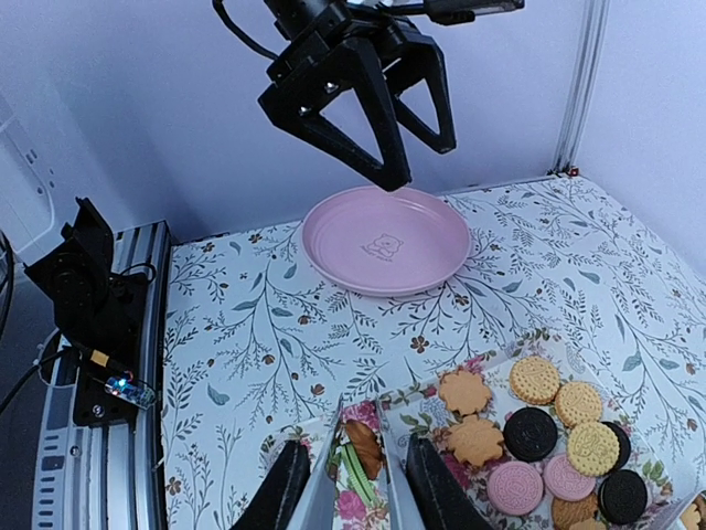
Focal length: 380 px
When the gripper slides sideways to push the tan flower-shaped cookie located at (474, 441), which side of the gripper trails, right or left, from the camera's view? Left.
Mirror this picture across its horizontal midline: is the tan flower-shaped cookie now left or right of centre? Right.
